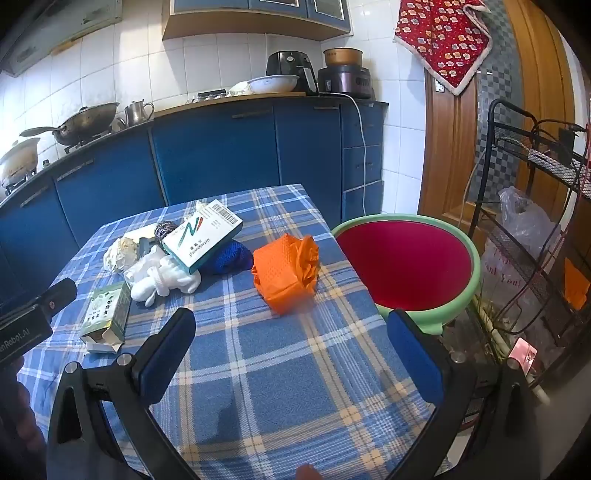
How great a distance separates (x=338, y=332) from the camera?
0.593 ft

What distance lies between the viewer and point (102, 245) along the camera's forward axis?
1.225ft

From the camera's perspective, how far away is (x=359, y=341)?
0.556 ft

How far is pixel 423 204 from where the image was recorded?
113.6cm

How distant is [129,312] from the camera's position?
0.703 ft

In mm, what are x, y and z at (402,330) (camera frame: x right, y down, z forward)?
(48, 38, 87)

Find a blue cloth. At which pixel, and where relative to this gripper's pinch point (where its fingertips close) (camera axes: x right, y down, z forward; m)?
[231,257], offset (-0.071, -0.022, 0.121)

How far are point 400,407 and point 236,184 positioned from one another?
834mm

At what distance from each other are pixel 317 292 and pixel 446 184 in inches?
45.02

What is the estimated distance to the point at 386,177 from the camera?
1.346 metres

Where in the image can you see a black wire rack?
(515,240)

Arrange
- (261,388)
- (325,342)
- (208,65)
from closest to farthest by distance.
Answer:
(261,388)
(325,342)
(208,65)

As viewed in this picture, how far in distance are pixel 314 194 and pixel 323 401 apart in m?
1.020

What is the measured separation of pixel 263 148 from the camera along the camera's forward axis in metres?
0.821

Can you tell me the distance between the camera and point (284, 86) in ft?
2.435

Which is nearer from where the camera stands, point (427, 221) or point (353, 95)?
point (427, 221)

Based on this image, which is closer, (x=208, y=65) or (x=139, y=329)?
(x=139, y=329)

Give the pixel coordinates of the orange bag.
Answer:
(286,273)

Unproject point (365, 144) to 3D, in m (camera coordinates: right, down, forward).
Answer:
(0.414, -0.569, 1.153)

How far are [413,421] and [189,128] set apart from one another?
2.749 feet
